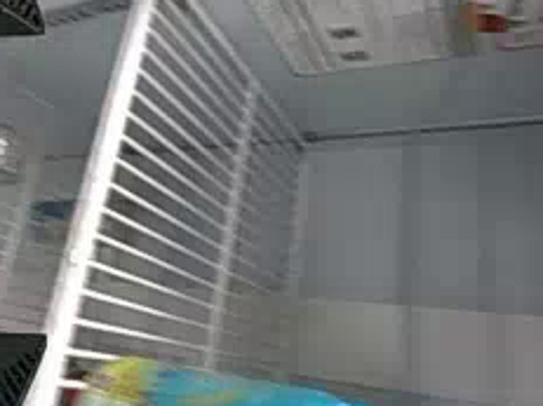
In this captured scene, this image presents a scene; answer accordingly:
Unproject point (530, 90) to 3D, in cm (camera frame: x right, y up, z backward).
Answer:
(23.5, 10.4, -47.9)

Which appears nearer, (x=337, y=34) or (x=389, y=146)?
(x=337, y=34)

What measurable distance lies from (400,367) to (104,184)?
0.361m

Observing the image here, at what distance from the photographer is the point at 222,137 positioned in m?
0.477

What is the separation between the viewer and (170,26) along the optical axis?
37.4 centimetres

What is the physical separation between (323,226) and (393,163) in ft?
0.360

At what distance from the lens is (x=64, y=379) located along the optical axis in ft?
0.922

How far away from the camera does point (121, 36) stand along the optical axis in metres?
0.464

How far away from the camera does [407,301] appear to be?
0.552 m

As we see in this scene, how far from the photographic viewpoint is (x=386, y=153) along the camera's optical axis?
23.95 inches

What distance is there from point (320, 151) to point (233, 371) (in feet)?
0.962

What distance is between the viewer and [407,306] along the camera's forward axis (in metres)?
0.541

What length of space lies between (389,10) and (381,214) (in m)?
0.255

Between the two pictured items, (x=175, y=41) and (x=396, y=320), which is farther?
(x=396, y=320)

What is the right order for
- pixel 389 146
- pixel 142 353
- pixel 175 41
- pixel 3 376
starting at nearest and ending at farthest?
pixel 3 376 → pixel 142 353 → pixel 175 41 → pixel 389 146

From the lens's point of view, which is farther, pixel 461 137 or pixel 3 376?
pixel 461 137

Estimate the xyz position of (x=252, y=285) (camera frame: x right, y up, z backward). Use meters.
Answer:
(-0.020, -0.084, -0.529)

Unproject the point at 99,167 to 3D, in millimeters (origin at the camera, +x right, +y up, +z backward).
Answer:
(-105, 22, -304)

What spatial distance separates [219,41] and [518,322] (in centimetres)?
37.6

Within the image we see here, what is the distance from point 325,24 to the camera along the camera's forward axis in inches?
16.63

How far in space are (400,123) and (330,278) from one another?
0.622 feet

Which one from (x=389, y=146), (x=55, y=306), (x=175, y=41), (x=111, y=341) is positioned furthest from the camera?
(x=389, y=146)

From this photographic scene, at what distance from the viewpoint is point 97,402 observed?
274mm
